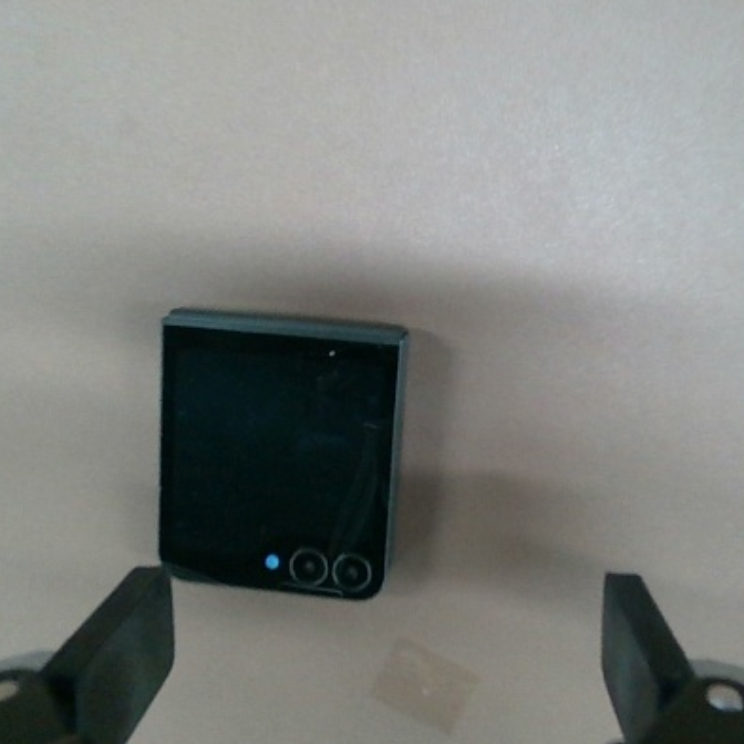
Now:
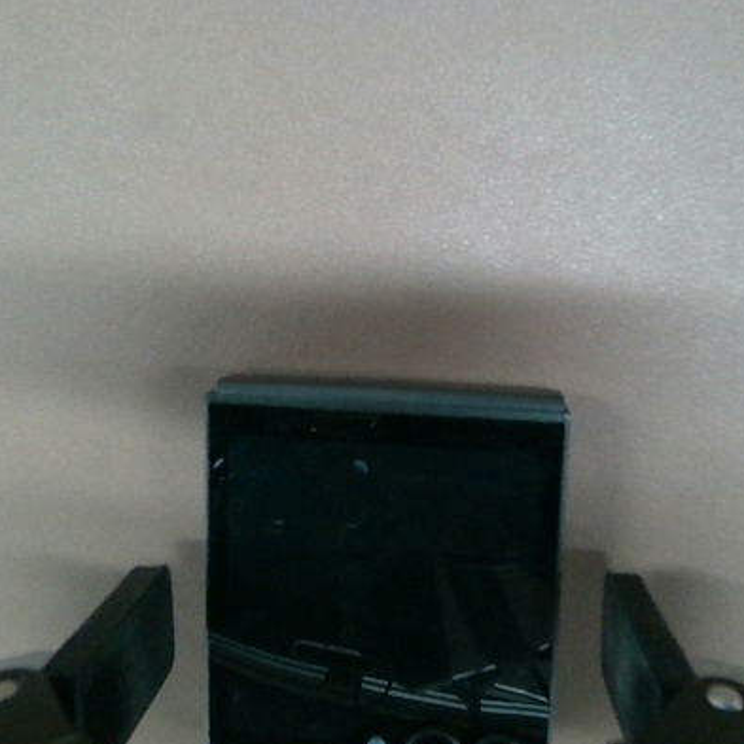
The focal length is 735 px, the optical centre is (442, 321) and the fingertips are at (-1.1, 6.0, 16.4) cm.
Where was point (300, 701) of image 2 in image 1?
[222, 530]
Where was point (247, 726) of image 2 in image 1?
[185, 543]
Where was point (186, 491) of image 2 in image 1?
[146, 387]
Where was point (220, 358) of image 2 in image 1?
[176, 296]
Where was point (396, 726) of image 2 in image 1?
[285, 546]
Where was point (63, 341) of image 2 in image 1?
[60, 282]
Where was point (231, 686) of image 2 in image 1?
[176, 518]
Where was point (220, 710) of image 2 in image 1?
[167, 533]
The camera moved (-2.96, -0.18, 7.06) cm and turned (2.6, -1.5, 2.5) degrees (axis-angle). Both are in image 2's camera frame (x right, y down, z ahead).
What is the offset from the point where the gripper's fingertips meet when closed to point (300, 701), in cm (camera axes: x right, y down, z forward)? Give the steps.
Match in image 1: (222, 530)
Lens distortion: small
Without the rotation = (222, 530) rotated by (-2.6, 1.5, -2.5) degrees = (250, 574)
Disparity in y = 574 - 701 = -127 px
Pixels from centre = 574 - 321 = 253 px
Depth = (focal length × move down - pixels from centre × move ahead) / disparity = (735 × (-0.18) - 253 × 7.06) / (-127) = (-132.3 - 1786.18) / (-127) = -1918.48 / (-127) = 15.1 cm
Right of the camera = (x - centre x) × depth / focal length = (300 - 442) × 15.1 / 735 = -2.9 cm
Down from the camera = (y - centre y) × depth / focal length = (701 - 321) × 15.1 / 735 = 7.8 cm
From the fingertips = (right, down, depth) - fingertips = (-2.9, 7.8, 15.1) - (-1.1, 6.0, 16.4) = (-1.8, 1.8, -1.3) cm
Is that point where the fingertips would close? maybe
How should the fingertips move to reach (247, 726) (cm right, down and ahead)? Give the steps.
Match in image 1: (185, 543)
Lens distortion: small
Without the rotation = (185, 543) rotated by (-2.6, 1.5, -2.5) degrees = (213, 589)
Disparity in y = 589 - 726 = -137 px
Pixels from centre = 589 - 321 = 268 px
Depth = (focal length × move down - pixels from centre × move ahead) / disparity = (735 × (-0.18) - 268 × 7.06) / (-137) = (-132.3 - 1892.08) / (-137) = -2024.38 / (-137) = 14.8 cm
Right of the camera = (x - centre x) × depth / focal length = (247 - 442) × 14.8 / 735 = -3.9 cm
Down from the camera = (y - centre y) × depth / focal length = (726 - 321) × 14.8 / 735 = 8.2 cm
From the fingertips = (right, down, depth) - fingertips = (-3.9, 8.2, 14.8) - (-1.1, 6.0, 16.4) = (-2.8, 2.2, -1.6) cm
Is that point where the fingertips would close? no
